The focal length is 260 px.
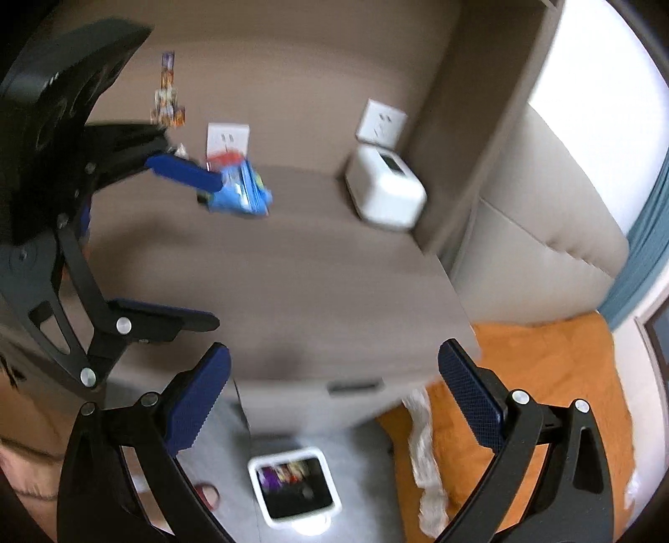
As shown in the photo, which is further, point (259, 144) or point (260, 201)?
point (259, 144)

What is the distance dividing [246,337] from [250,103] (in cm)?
41.6

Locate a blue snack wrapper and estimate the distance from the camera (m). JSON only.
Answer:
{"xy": [240, 192], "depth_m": 0.328}

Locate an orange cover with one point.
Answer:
(543, 396)

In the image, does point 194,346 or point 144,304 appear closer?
point 144,304

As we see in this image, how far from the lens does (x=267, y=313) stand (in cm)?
27.0

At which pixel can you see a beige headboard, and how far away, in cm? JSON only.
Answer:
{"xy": [543, 208], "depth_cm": 44.3}

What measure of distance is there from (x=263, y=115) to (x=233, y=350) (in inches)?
16.58

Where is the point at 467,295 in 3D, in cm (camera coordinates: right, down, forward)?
(34.2, 5.5, 59.2)

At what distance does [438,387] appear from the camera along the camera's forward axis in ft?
1.868

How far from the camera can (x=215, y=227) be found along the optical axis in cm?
33.5

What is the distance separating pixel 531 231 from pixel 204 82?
2.555 ft

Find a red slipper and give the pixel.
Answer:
(208,494)

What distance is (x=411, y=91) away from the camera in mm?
398

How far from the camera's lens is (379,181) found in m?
0.386

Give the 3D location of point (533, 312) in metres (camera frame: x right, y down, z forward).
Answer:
(0.724, 0.137, 0.716)

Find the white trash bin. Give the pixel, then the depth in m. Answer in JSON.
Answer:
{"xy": [294, 486], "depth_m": 0.639}

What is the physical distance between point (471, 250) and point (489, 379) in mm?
517

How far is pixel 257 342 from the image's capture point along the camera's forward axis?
244 millimetres

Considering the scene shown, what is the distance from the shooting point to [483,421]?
0.066 m

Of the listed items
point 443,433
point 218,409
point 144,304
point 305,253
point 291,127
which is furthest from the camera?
point 218,409

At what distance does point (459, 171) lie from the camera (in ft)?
1.114
